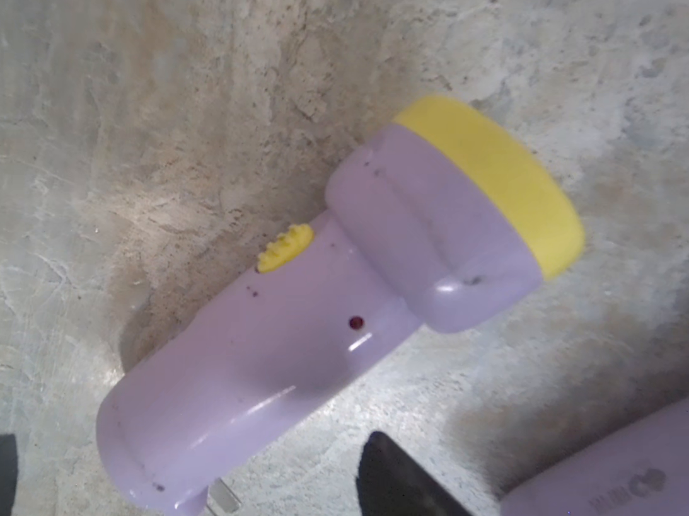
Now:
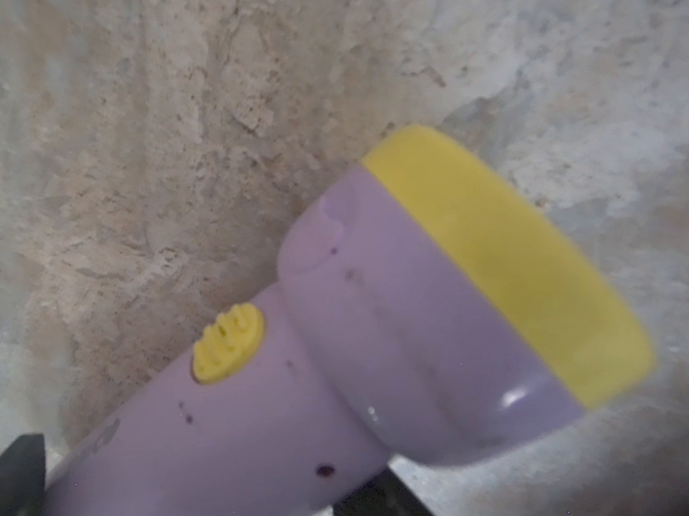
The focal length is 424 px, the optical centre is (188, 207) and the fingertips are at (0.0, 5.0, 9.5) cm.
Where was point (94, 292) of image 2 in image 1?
[172, 244]
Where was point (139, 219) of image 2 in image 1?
[215, 185]
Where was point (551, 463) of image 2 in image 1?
[521, 387]
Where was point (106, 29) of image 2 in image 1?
[204, 34]
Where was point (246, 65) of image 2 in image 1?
[308, 67]
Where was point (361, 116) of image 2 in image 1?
[391, 109]
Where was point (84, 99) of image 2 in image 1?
[180, 87]
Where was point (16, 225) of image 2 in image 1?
[113, 188]
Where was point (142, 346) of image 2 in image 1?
[207, 292]
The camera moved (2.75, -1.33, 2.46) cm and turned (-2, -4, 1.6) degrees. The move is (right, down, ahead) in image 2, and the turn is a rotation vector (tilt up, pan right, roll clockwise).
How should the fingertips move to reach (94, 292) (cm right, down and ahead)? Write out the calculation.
Match in image 1: (172, 244)
Lens distortion: small
Corrected for the turn = (172, 244) rotated by (2, 4, -1.6) degrees = (202, 229)
Disparity in x = 202 - 94 = 108 px
Pixels from centre = 202 - 188 = 14 px
Depth = (focal length × move right - pixels from centre × move ahead) / disparity = (424 × 2.75 - 14 × 2.46) / 108 = (1166 - 34.44) / 108 = 1131.56 / 108 = 10.5 cm
Right of the camera = (x - centre x) × depth / focal length = (94 - 188) × 10.5 / 424 = -2.3 cm
Down from the camera = (y - centre y) × depth / focal length = (292 - 207) × 10.5 / 424 = 2.1 cm
Offset = (right, down, depth) - fingertips = (-2.3, 2.1, 10.5) - (0.0, 5.0, 9.5) = (-2.3, -2.9, 1.0) cm
Would closing now pinch that exact spot? no
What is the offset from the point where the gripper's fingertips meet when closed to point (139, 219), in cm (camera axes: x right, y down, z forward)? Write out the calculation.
Match in image 1: (215, 185)
Lens distortion: small
Corrected for the turn = (215, 185) rotated by (2, 4, -1.6) degrees = (244, 169)
Disparity in x = 244 - 139 = 105 px
Pixels from centre = 244 - 188 = 56 px
Depth = (focal length × move right - pixels from centre × move ahead) / disparity = (424 × 2.75 - 56 × 2.46) / 105 = (1166 - 137.76) / 105 = 1028.24 / 105 = 9.8 cm
Right of the camera = (x - centre x) × depth / focal length = (139 - 188) × 9.8 / 424 = -1.1 cm
Down from the camera = (y - centre y) × depth / focal length = (219 - 207) × 9.8 / 424 = 0.3 cm
Offset = (right, down, depth) - fingertips = (-1.1, 0.3, 9.8) - (0.0, 5.0, 9.5) = (-1.1, -4.7, 0.3) cm
Would closing now pinch that exact spot? no
